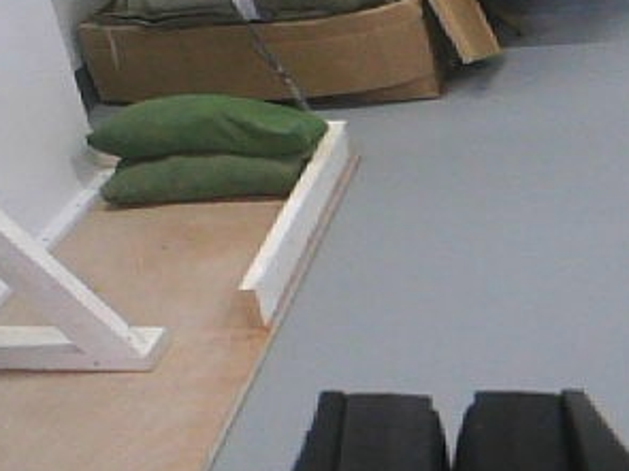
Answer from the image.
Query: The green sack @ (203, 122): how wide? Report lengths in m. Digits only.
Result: 0.12
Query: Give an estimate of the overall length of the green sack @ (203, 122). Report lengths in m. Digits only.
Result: 0.47
